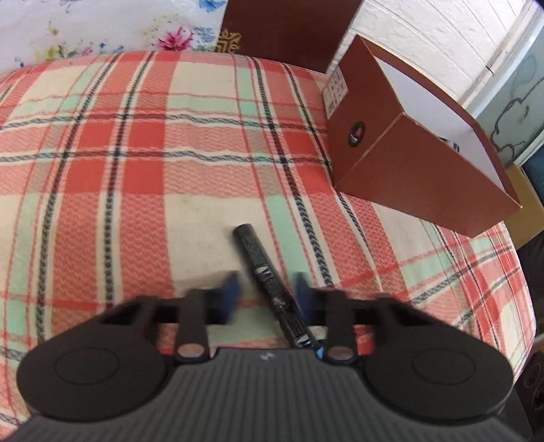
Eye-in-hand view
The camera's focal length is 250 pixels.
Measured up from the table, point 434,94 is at 0.096 meters.
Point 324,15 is 0.100 meters above the table.
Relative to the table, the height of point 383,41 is 0.101 meters.
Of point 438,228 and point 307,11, point 438,228 is lower.
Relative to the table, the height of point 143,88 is 0.000 meters.
